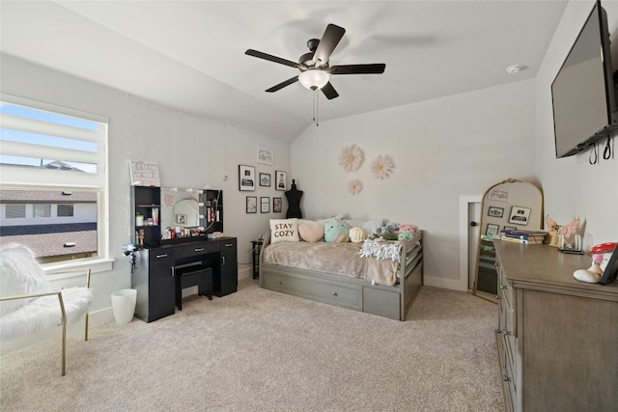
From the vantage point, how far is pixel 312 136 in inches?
197

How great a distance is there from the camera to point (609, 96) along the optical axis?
115 centimetres

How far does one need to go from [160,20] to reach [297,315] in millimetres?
3005

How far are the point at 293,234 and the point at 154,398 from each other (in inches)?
103

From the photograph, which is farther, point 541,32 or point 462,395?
point 541,32

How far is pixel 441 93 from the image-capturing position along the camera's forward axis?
11.8 feet

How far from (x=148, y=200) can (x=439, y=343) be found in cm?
339

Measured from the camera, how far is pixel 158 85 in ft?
9.73

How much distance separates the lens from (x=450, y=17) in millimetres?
2102

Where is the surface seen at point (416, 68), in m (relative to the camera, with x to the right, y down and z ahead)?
(1.20, -1.52, 2.93)

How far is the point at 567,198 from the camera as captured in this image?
6.93 feet

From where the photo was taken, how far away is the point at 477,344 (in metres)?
2.27

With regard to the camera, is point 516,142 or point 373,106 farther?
point 373,106

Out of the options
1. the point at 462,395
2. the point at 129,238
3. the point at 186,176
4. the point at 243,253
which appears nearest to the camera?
the point at 462,395

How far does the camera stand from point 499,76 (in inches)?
124

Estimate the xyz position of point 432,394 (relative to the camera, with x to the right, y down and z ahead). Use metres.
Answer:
(0.80, 1.23, 1.72)

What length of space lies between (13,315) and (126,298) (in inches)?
34.9

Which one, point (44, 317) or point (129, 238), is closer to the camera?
point (44, 317)

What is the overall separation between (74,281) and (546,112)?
16.5 feet

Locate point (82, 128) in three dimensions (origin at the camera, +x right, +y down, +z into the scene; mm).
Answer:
(-2305, -786, 2688)

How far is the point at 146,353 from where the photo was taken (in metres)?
2.20

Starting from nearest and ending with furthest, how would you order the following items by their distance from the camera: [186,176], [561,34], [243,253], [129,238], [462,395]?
[462,395], [561,34], [129,238], [186,176], [243,253]

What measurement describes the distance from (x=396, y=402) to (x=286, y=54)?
2.99 meters
